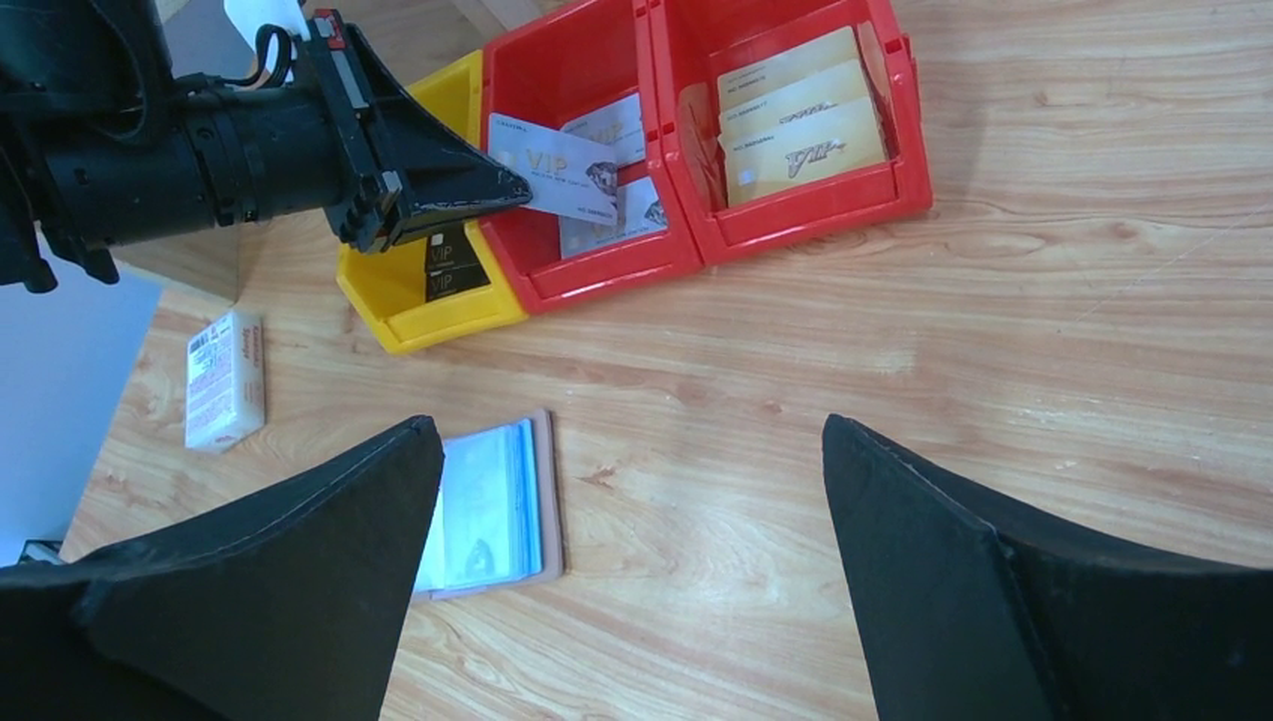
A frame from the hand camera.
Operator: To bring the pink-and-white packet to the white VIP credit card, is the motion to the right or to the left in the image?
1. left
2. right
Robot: 2.
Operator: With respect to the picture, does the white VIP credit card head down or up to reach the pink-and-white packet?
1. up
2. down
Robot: 2.
